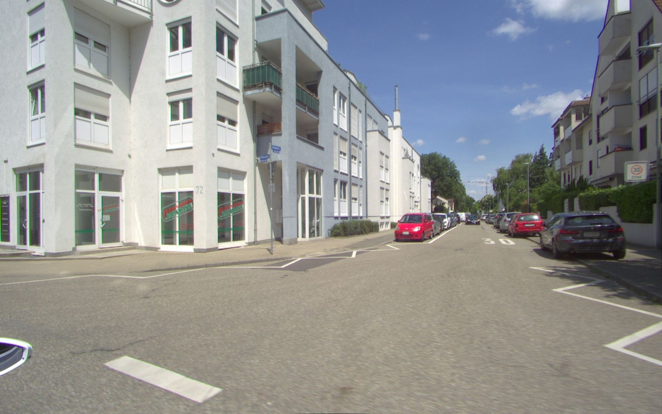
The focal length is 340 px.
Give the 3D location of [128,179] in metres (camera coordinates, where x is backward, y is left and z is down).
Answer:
(-14.78, 8.87, -1.40)

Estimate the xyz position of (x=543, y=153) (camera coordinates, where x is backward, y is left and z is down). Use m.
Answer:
(-62.64, -39.20, -10.67)

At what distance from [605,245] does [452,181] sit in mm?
59436

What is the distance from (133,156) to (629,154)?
90.3 feet

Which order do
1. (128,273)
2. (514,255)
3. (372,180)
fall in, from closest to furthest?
1. (128,273)
2. (514,255)
3. (372,180)

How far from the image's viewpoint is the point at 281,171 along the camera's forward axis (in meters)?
18.3

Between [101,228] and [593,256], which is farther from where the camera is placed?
[101,228]

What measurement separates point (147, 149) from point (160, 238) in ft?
12.2

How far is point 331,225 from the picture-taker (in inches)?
803

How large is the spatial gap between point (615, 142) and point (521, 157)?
55.3 m

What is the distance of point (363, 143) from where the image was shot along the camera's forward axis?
2637cm

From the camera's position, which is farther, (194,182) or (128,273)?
(194,182)

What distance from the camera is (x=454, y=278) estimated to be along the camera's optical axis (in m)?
7.87

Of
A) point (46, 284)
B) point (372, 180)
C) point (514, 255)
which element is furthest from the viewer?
point (372, 180)

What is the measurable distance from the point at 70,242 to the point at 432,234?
56.6 feet

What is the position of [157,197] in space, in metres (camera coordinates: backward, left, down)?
(-14.32, 7.35, -0.64)

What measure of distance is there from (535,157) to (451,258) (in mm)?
63503

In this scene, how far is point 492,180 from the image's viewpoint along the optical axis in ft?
248

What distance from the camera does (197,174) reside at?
44.2 ft

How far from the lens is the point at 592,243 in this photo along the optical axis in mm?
9907

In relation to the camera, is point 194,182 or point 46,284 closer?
point 46,284

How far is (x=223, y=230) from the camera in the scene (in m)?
14.3

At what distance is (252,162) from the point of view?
16.0m
